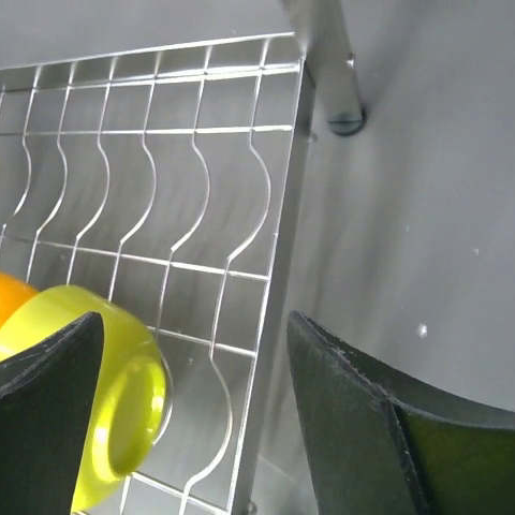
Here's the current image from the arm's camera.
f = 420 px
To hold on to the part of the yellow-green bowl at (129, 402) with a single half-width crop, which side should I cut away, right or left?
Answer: Right
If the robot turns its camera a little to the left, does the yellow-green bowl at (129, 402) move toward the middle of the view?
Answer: Yes
